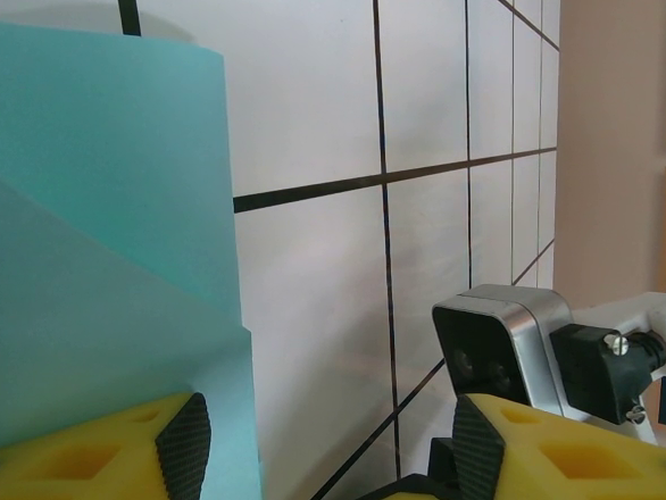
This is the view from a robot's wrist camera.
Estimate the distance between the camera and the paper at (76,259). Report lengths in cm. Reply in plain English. Roughly 7.3 centimetres from the viewpoint.
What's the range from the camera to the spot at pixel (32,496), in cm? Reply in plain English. Somewhere near 5.8 centimetres.
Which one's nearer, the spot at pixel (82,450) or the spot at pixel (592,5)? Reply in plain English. I'd say the spot at pixel (82,450).
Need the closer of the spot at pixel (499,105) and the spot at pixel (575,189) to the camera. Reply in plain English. I'd say the spot at pixel (499,105).
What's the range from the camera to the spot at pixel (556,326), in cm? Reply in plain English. 13.6 centimetres, roughly.
